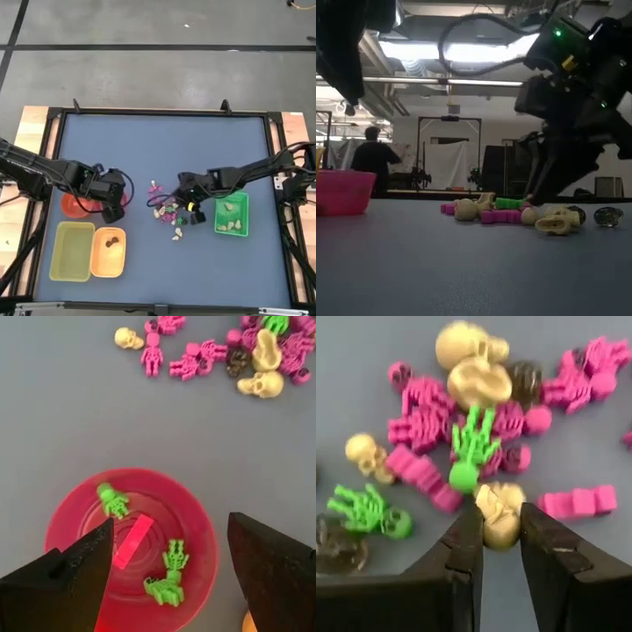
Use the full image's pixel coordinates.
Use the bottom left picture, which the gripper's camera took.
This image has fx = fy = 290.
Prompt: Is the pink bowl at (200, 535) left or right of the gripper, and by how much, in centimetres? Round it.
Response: right 4 centimetres

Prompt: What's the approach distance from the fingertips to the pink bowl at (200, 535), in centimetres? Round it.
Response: 9 centimetres

